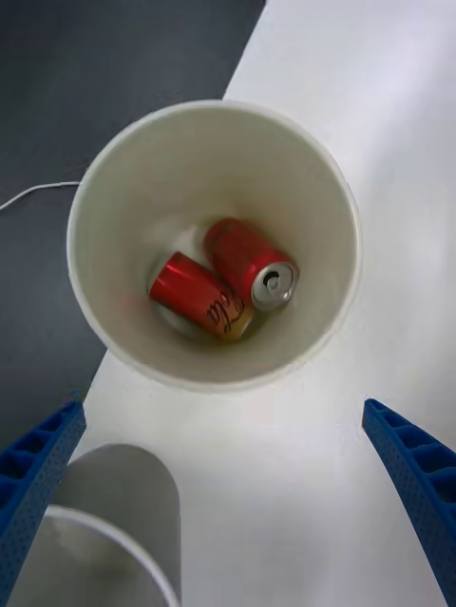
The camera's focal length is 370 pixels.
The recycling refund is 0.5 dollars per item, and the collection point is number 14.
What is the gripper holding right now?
Nothing.

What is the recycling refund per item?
The refund is 0.5 dollars per item.

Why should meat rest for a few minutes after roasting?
Resting helps the meat keep more of its juices when it is cut.

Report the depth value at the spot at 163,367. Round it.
27 centimeters

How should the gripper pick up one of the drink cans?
Reach down into the container and grip the can gently around its sides so it doesn't get crushed.

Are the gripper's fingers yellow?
No, they're blue.

